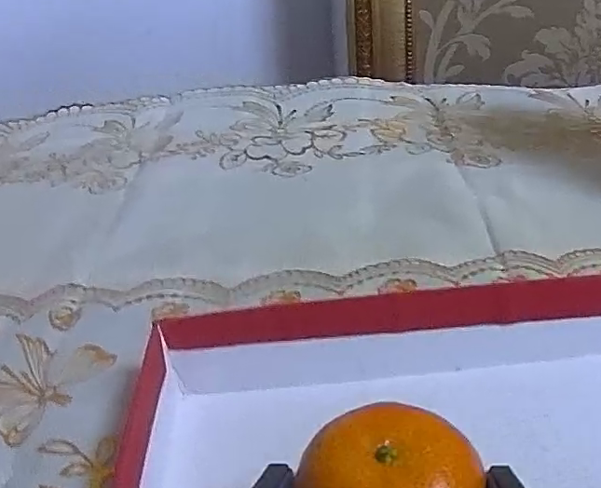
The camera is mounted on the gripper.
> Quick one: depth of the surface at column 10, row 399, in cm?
That's 27.3cm.
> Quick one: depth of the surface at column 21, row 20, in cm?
That's 82.5cm.
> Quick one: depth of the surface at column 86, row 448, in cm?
That's 24.4cm.
